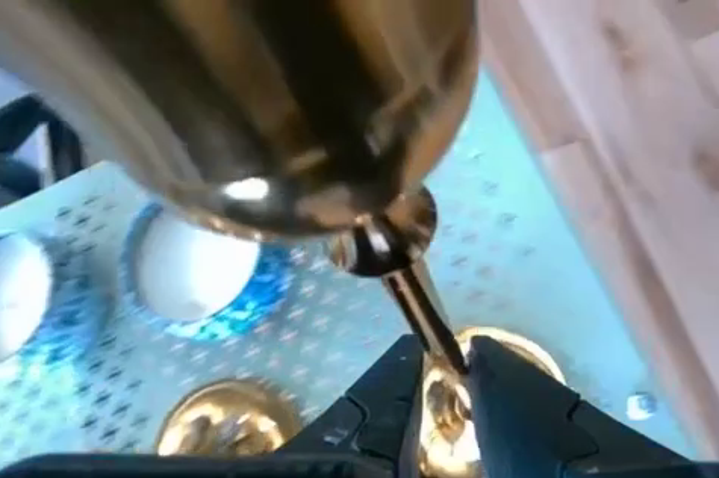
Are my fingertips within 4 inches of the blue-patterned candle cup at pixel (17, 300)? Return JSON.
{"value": false}
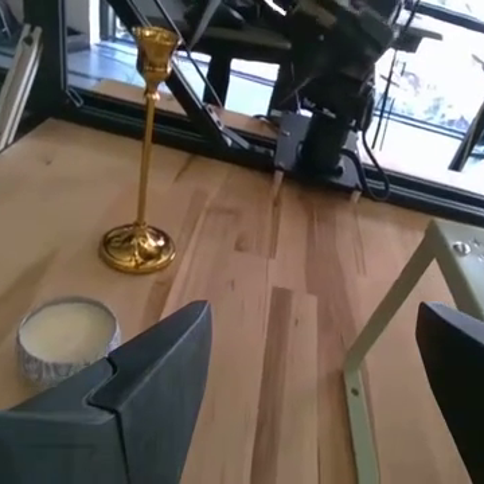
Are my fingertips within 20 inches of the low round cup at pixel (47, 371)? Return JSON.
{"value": true}
